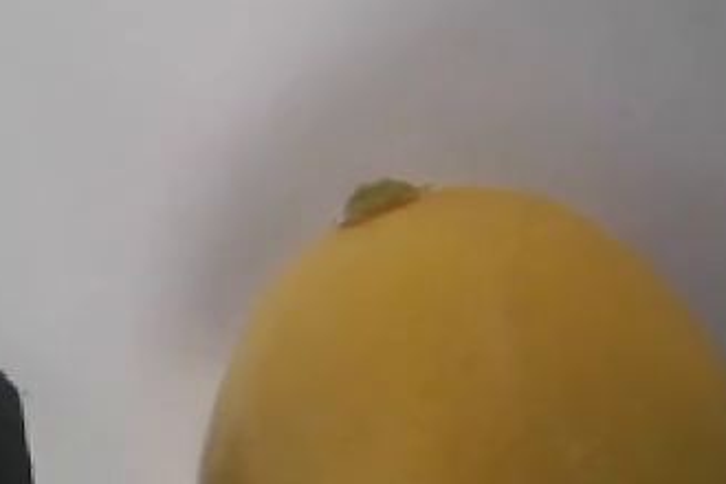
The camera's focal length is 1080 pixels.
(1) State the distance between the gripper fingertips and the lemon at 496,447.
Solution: 1.4 in.
